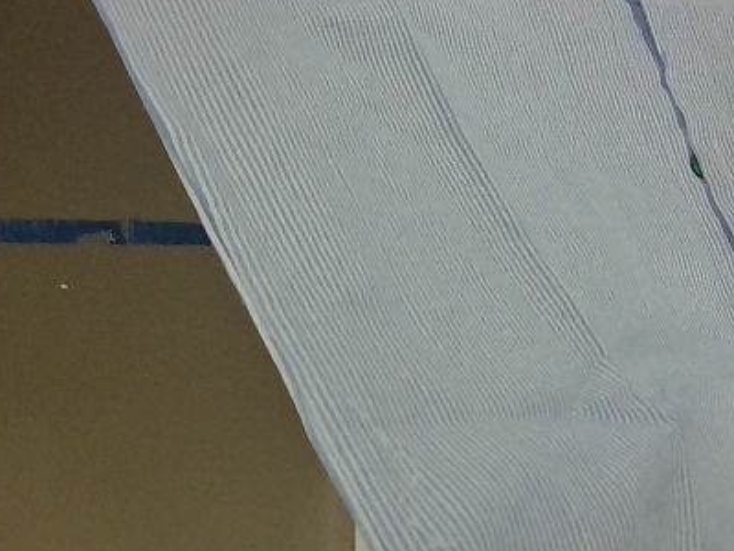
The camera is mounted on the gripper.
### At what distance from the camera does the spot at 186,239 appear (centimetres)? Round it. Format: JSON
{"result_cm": 37}

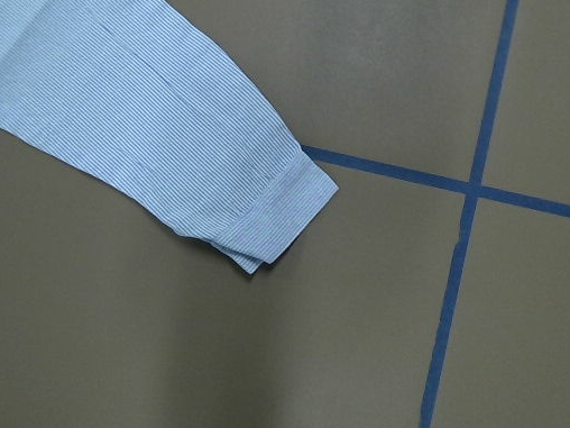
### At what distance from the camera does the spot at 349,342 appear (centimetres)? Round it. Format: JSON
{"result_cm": 40}

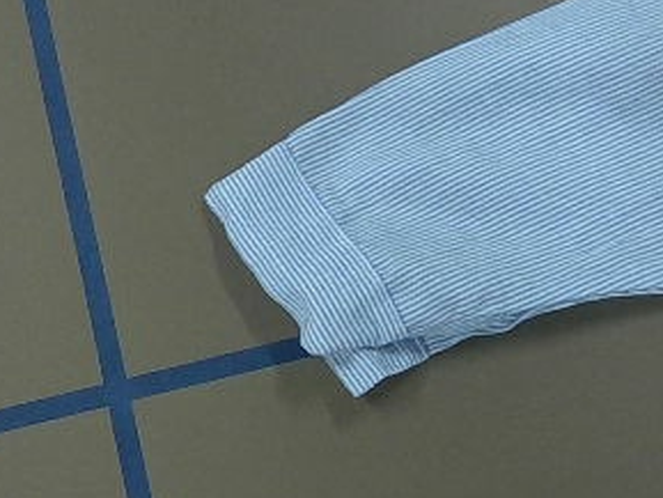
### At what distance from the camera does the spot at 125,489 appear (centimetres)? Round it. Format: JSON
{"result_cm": 44}

